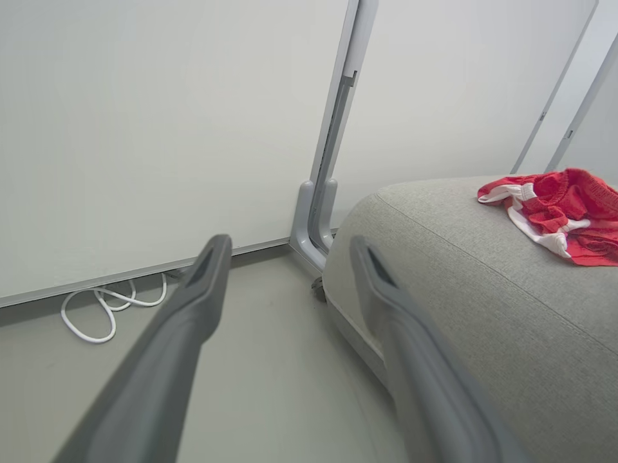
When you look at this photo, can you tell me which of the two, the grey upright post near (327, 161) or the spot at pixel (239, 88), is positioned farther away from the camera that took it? The grey upright post near (327, 161) is further.
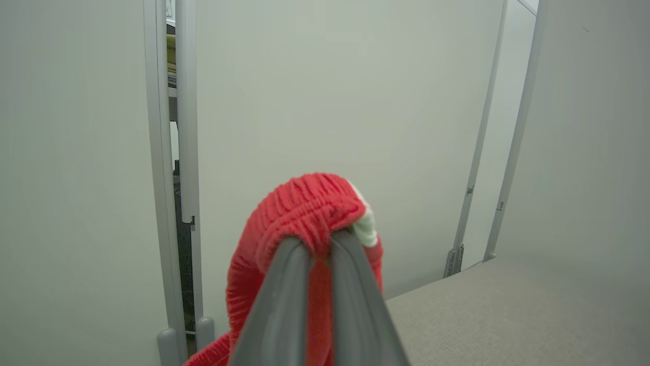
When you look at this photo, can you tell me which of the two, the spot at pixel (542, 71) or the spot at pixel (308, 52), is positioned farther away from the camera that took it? The spot at pixel (542, 71) is further.
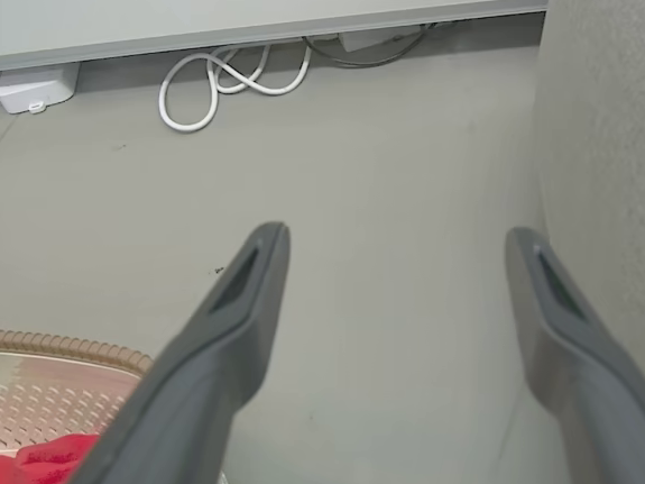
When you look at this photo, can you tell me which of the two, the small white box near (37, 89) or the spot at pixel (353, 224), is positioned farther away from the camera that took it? The small white box near (37, 89) is further.
